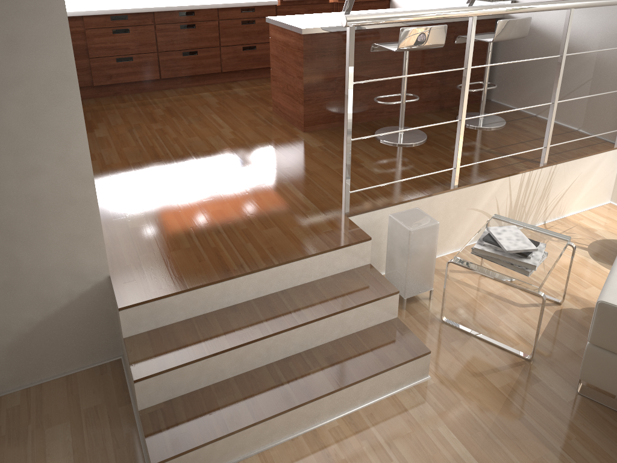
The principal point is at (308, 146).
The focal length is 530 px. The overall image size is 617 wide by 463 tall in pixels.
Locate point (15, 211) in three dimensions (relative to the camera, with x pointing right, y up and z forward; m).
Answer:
(-1.14, -0.25, 2.06)

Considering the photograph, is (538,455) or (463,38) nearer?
(538,455)

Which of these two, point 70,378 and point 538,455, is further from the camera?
point 70,378

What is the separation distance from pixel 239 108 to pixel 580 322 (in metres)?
3.04

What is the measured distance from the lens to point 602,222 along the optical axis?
3668mm

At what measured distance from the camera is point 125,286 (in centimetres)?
225

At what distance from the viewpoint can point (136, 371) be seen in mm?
2003

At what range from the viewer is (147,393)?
6.60ft

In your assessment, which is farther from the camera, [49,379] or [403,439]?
[49,379]

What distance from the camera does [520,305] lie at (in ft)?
9.29

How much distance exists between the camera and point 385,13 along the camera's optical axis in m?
2.54

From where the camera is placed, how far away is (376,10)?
4.69m

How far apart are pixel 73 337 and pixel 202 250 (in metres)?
0.67

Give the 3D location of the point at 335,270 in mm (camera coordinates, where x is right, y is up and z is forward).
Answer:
(131, -606, 2581)

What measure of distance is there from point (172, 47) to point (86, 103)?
0.94m

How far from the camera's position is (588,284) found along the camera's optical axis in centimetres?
300

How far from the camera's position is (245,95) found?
16.4ft

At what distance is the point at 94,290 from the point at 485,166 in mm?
2432

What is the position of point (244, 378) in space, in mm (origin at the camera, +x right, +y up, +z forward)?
(-263, -951, 2165)

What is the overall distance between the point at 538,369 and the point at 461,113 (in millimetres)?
1348

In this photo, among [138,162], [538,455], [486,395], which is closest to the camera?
[538,455]

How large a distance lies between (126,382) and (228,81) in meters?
3.56

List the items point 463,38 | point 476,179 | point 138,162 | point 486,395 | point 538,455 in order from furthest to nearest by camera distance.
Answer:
point 463,38 → point 138,162 → point 476,179 → point 486,395 → point 538,455
